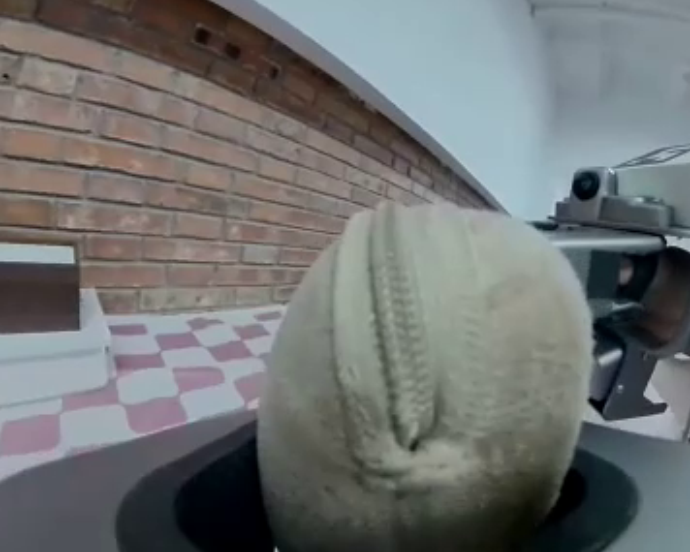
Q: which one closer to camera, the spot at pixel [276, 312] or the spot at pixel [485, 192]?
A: the spot at pixel [276, 312]
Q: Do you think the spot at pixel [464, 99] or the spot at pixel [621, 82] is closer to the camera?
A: the spot at pixel [464, 99]
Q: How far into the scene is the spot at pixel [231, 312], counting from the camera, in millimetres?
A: 758 mm
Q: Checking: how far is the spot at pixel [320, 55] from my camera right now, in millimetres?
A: 591 mm
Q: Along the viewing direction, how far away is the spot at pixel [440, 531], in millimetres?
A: 62 mm
